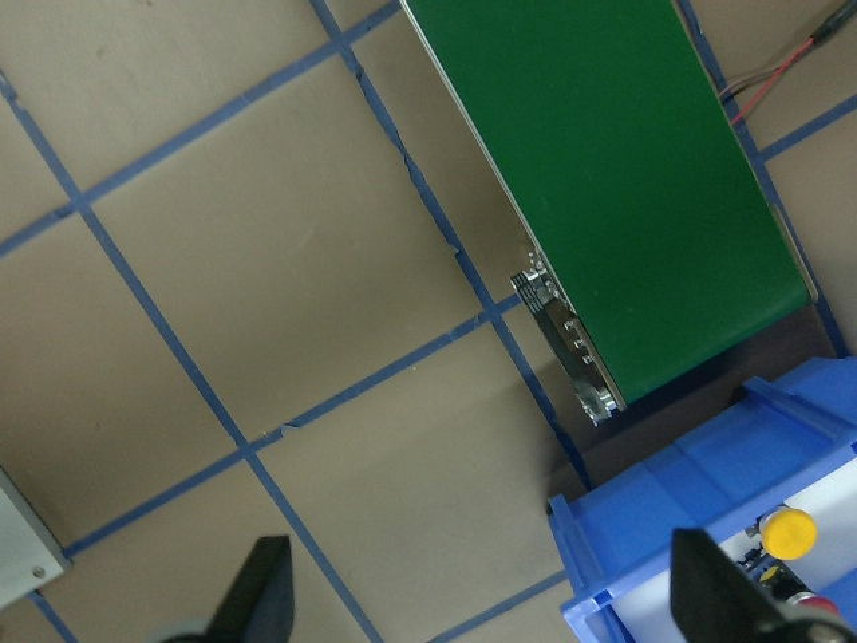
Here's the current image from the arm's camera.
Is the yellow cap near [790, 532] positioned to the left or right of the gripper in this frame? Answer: right
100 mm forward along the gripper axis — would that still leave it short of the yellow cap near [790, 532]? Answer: Yes.
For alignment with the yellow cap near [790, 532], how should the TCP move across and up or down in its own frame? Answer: 240 mm to the right, 121 mm down.
